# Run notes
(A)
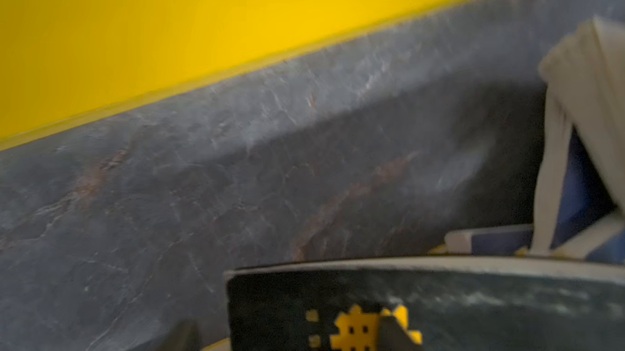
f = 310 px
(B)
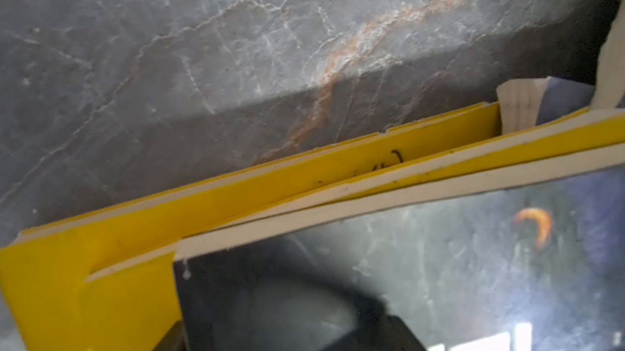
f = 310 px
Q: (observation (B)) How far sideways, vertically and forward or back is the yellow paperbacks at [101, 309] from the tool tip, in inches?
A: Left: 2 inches, up: 0 inches, forward: 0 inches
